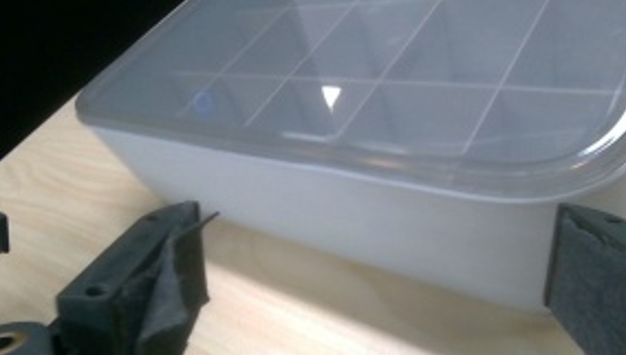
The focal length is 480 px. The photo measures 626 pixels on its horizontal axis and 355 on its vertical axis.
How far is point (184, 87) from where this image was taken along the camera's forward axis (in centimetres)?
31.1

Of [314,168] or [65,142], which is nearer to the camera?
[314,168]

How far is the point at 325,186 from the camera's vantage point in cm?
20.3

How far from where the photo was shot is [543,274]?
0.556ft

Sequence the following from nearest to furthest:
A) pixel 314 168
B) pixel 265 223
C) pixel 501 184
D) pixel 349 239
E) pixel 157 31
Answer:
pixel 501 184
pixel 314 168
pixel 349 239
pixel 265 223
pixel 157 31

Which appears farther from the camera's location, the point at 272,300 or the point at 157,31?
the point at 157,31

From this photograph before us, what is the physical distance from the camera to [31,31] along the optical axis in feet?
2.624

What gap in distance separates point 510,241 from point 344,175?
0.209ft

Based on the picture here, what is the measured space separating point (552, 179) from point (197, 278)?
0.104 m

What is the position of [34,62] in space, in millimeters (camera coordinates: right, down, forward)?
(-456, -187, 806)

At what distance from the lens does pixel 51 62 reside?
0.832 metres

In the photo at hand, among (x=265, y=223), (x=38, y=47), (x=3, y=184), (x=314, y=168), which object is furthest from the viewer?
(x=38, y=47)

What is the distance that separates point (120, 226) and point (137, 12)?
76.0 centimetres

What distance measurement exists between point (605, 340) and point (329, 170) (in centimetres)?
12.0

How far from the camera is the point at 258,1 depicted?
35.4 cm

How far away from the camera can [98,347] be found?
6.5cm

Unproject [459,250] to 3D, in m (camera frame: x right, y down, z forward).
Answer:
(0.057, 0.029, 0.185)

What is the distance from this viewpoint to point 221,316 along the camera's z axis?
0.847ft

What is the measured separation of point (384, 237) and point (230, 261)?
0.111 meters

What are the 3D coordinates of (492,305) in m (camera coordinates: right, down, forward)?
(0.078, 0.056, 0.204)

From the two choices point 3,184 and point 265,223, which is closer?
point 265,223

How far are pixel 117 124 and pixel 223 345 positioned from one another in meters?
0.134

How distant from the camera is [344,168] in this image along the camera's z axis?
17.9cm
